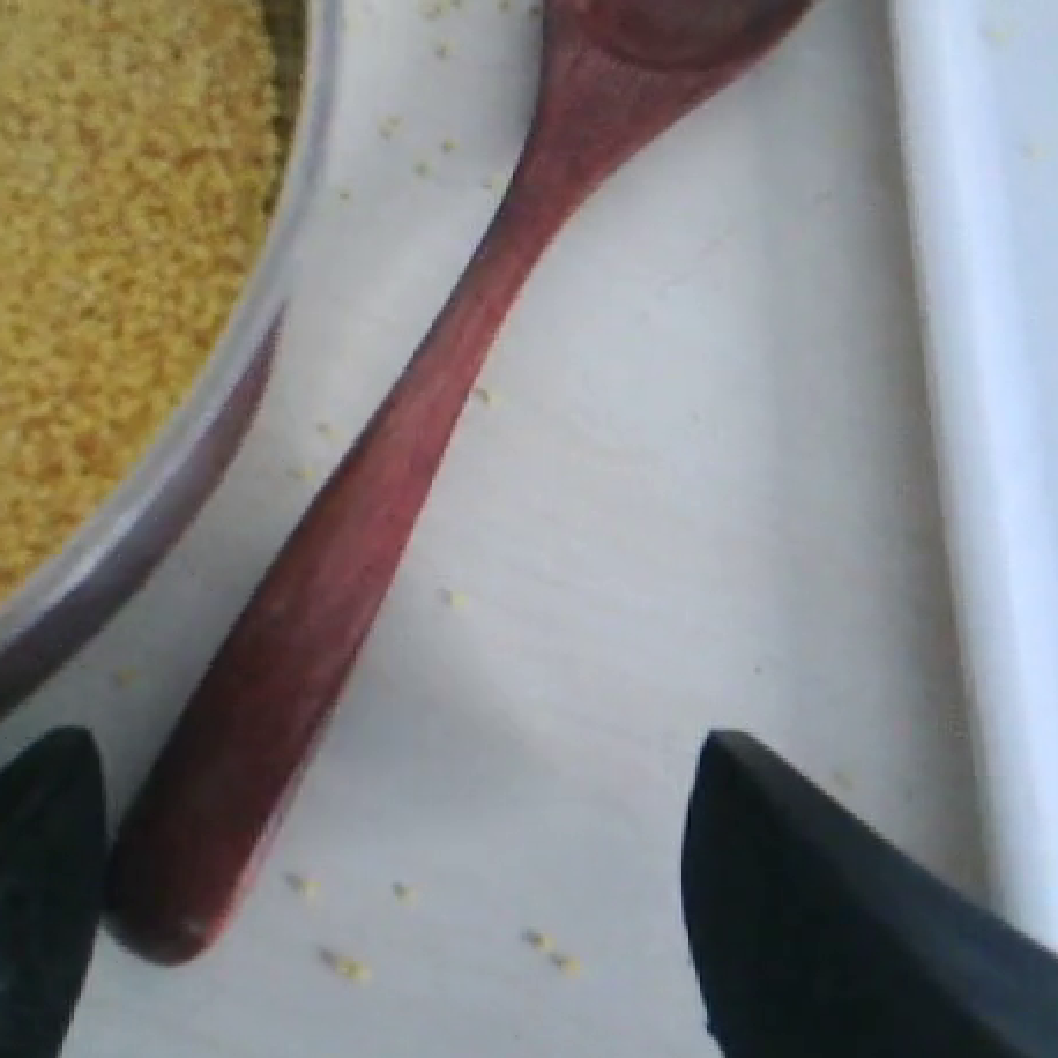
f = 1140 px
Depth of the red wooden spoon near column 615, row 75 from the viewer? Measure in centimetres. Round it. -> 17
